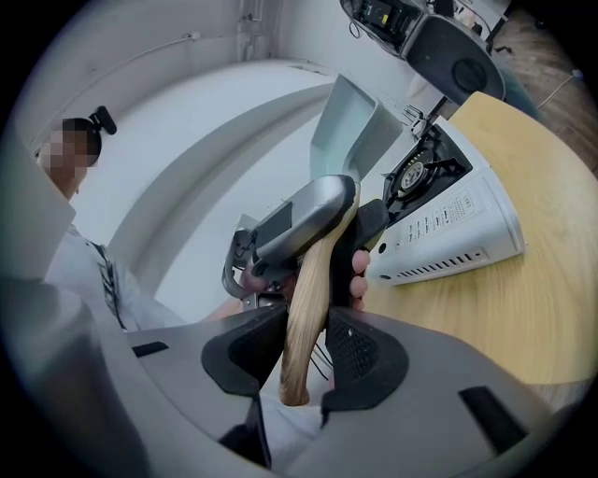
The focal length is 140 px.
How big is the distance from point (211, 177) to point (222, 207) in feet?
0.572

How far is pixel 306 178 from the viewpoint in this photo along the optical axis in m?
0.618

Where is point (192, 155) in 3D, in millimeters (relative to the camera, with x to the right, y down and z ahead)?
(-407, -304, 404)

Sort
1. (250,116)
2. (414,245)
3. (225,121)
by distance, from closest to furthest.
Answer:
(414,245) → (225,121) → (250,116)

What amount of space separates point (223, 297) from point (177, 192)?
16.99 inches

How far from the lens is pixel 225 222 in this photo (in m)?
0.470

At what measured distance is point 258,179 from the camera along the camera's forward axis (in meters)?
0.563

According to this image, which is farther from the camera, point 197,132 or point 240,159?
point 240,159

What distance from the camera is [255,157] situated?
608 mm

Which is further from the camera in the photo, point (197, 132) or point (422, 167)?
point (197, 132)

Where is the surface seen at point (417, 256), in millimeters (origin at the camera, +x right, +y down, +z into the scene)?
(157, 26, 161)

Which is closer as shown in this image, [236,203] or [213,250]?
[213,250]

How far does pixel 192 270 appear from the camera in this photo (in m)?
0.390

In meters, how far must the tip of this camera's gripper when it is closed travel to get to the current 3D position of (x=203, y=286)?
0.426

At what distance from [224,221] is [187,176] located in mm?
245

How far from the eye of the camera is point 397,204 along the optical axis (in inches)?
9.71

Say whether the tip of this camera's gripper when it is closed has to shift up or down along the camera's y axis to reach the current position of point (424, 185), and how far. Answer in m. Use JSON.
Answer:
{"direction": "up", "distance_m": 0.142}

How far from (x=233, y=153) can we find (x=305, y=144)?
0.391 metres

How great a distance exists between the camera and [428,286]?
0.178 m

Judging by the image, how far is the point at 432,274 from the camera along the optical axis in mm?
163

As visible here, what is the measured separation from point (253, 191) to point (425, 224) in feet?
1.812

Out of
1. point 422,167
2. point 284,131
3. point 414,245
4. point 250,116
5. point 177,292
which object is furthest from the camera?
point 284,131

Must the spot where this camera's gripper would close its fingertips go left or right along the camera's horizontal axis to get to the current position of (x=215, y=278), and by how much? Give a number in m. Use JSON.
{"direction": "left", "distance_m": 0.269}

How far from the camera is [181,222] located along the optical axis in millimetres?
434

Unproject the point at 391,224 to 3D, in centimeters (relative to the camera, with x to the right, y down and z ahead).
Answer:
(16.6, -2.3, 23.6)

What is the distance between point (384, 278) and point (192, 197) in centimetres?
68.4

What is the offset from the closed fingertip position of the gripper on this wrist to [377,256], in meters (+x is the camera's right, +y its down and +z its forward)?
(0.145, -0.017, 0.137)
